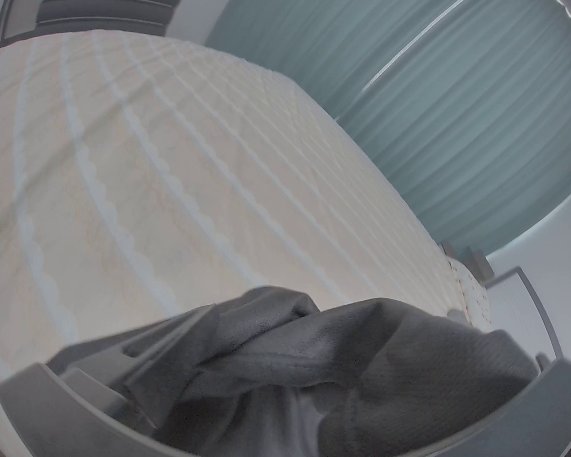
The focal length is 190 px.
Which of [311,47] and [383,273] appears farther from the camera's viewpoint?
[311,47]

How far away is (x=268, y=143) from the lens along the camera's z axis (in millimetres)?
350

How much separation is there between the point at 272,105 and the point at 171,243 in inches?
20.14

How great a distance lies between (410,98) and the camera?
94.1 cm

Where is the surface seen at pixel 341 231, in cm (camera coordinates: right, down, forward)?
(10.4, 0.5, 34.2)

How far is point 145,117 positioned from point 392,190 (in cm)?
102.5

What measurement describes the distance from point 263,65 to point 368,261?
1760 millimetres

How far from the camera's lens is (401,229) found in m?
0.613

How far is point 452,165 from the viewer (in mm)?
1000

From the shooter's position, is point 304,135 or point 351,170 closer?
point 304,135

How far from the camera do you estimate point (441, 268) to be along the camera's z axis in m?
0.757

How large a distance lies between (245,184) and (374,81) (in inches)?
54.08

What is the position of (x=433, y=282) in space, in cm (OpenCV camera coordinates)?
(53.1, 20.5, 55.9)

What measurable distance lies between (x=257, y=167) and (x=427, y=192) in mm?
1432

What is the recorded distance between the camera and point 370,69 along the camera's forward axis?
0.958m

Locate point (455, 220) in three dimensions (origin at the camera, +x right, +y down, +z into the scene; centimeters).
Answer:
(134.4, -3.9, 116.2)

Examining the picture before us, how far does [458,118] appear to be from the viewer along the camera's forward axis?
831 mm

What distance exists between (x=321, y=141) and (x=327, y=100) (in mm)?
935

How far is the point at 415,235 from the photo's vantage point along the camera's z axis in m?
0.730

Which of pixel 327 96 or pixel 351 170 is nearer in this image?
pixel 351 170

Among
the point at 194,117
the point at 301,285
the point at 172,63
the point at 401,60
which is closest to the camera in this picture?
the point at 301,285

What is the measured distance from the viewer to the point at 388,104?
40.56 inches

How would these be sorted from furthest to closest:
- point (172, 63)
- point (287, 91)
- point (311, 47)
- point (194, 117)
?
1. point (311, 47)
2. point (287, 91)
3. point (172, 63)
4. point (194, 117)
